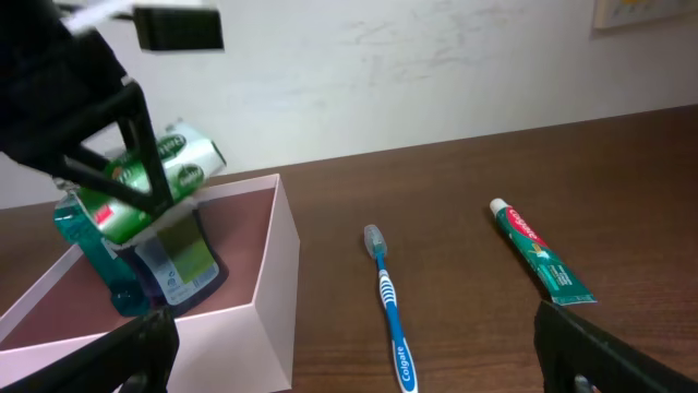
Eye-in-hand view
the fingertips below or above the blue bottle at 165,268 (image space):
below
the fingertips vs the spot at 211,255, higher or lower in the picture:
lower
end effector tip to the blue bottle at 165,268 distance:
28.9 centimeters
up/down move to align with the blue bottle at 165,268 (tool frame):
12.6 centimeters down
